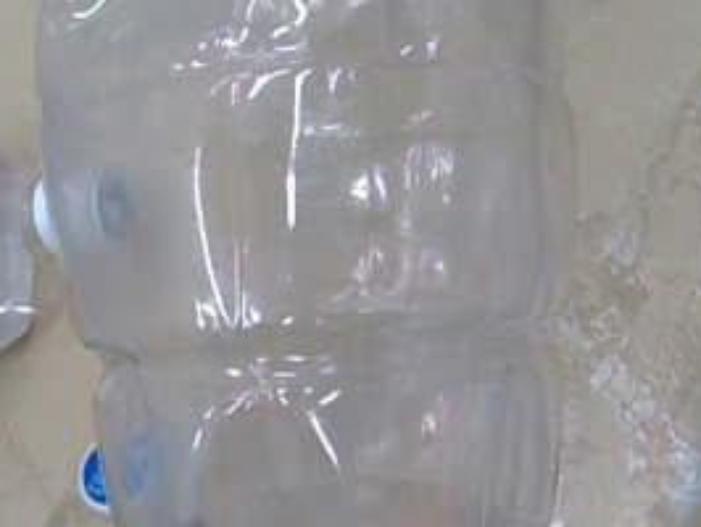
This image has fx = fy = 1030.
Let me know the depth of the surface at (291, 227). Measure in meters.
roughly 0.087 m
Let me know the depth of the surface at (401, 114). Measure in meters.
roughly 0.089 m
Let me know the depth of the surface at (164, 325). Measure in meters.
roughly 0.088 m
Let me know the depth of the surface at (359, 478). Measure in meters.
roughly 0.088 m
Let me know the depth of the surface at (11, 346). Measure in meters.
roughly 0.417 m
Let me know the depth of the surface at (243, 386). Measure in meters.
roughly 0.087 m
